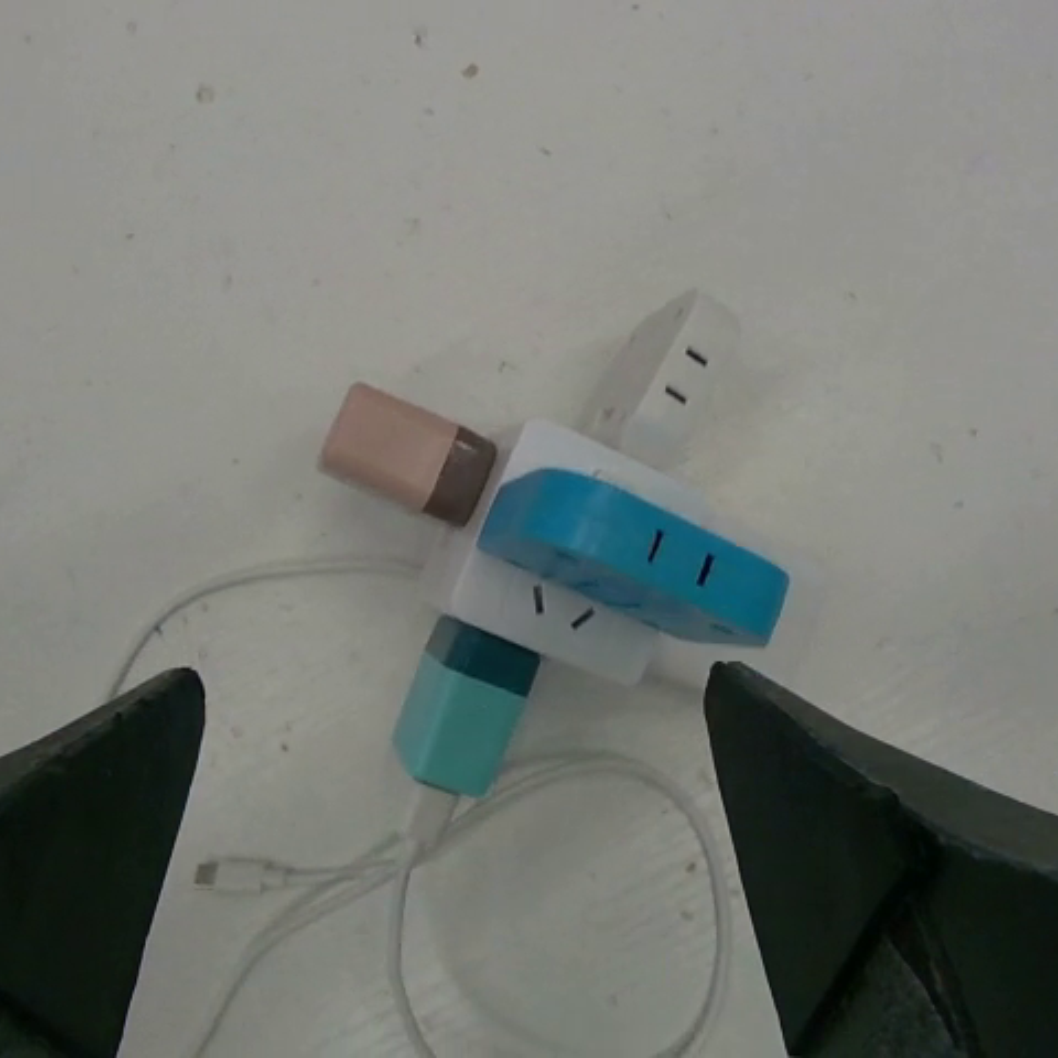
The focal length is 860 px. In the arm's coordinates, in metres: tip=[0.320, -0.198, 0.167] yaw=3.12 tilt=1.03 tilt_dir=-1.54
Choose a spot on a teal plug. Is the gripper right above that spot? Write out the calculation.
Teal plug: at (472, 684)
Spot straight below the gripper: (494, 687)
Error right in the image ≈ -0.006 m
Error up in the image ≈ 0.001 m
Image right, in the arm's axes = (cos(yaw), sin(yaw)) = (cos(3.12), sin(3.12)) = (-1.000, 0.022)
Image up, in the arm's axes = (-sin(yaw), cos(yaw)) = (-0.022, -1.000)
Move = error right × image right + error up × image up = -0.006 × (-1.000, 0.022) + 0.001 × (-0.022, -1.000) = (0.006, -0.001) m
New position = tip + move = (0.320, -0.198) + (0.006, -0.001) = (0.326, -0.199) m
Distance to move = √(0.006² + (-0.001)²) = 0.006 m
Lined up (within 0.02 m)? 0.006 < 0.02, so yes
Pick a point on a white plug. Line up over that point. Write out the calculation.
White plug: at (649, 402)
Spot straight below the gripper: (494, 687)
Error right in the image ≈ 0.043 m
Error up in the image ≈ 0.078 m
Image right, in the arm's axes = (cos(yaw), sin(yaw)) = (cos(3.12), sin(3.12)) = (-1.000, 0.022)
Image up, in the arm's axes = (-sin(yaw), cos(yaw)) = (-0.022, -1.000)
Move = error right × image right + error up × image up = 0.043 × (-1.000, 0.022) + 0.078 × (-0.022, -1.000) = (-0.045, -0.077) m
New position = tip + move = (0.320, -0.198) + (-0.045, -0.077) = (0.275, -0.275) m
Distance to move = √((-0.045)² + (-0.077)²) = 0.089 m
Lined up before the move (within 0.02 m)? 0.089 ≥ 0.02, so no
